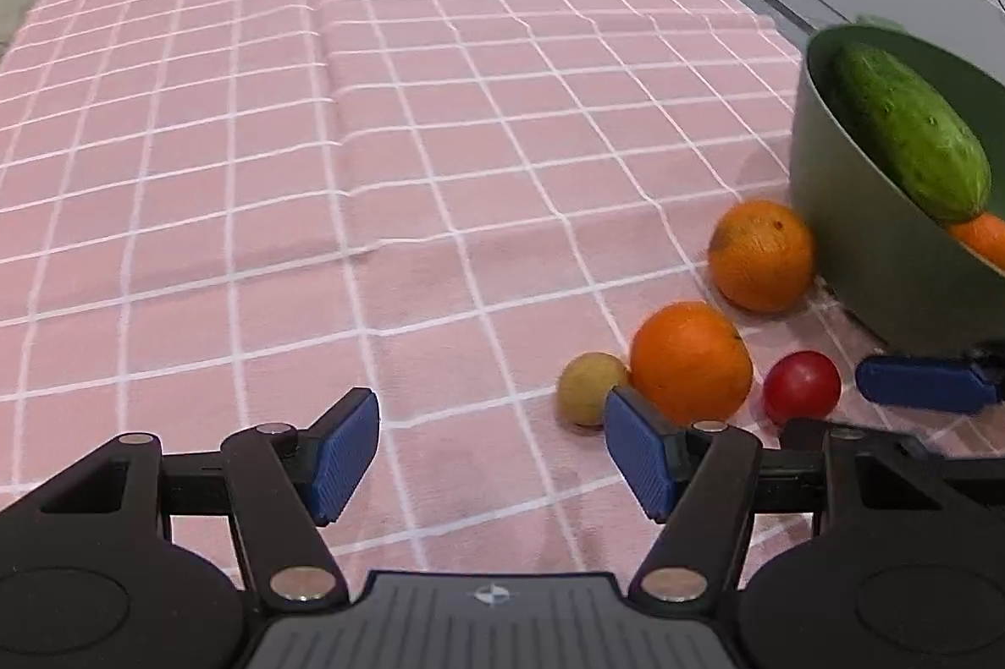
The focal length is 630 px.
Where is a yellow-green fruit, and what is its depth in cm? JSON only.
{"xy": [588, 378], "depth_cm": 20.1}
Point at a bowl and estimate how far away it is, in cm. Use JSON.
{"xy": [890, 263], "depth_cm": 19.9}
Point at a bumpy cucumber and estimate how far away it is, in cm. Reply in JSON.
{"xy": [899, 118], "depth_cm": 18.6}
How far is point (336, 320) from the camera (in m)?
0.229
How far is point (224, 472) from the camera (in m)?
0.085
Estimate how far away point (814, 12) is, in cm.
149.0
